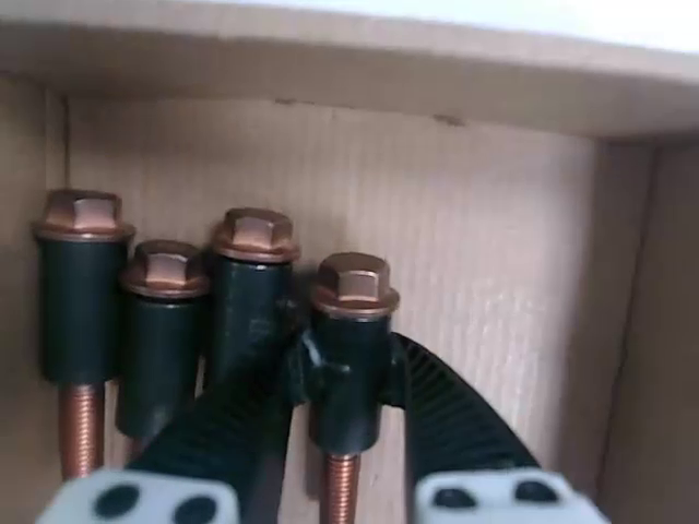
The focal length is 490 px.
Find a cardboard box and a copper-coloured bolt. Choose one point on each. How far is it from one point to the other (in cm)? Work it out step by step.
Cardboard box: pixel (516, 168), depth: about 12.3 cm
Copper-coloured bolt: pixel (251, 235), depth: about 10.6 cm
Gap across the image: about 6.5 cm
Depth gap = 12.3 - 10.6 = 1.7 cm
Total distance = sqrt(gap across the image^2 + depth gap^2) = sqrt(6.5^2 + 1.7^2) = 6.7 cm
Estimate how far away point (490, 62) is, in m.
0.075
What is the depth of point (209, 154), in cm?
12.0
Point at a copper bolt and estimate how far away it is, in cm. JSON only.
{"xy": [81, 403], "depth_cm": 11.5}
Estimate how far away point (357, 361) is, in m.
0.110
